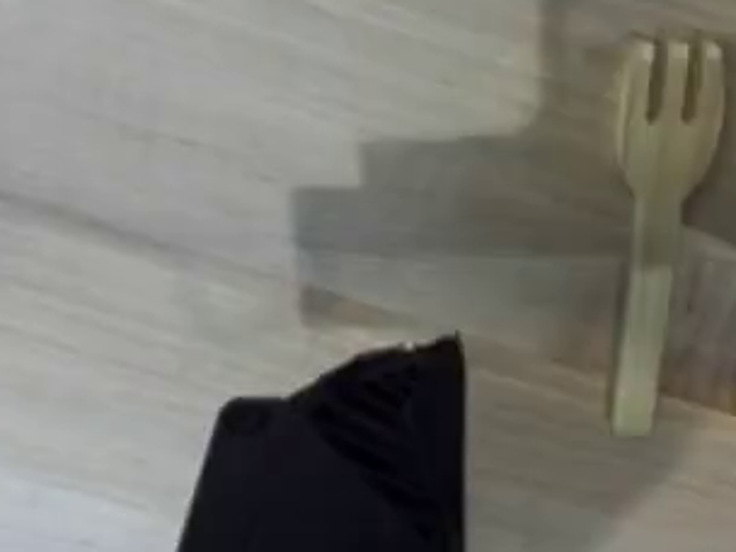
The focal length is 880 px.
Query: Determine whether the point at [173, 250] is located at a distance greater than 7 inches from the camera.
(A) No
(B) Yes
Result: B
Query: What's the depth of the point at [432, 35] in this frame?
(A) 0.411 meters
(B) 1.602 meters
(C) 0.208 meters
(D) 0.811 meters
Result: C
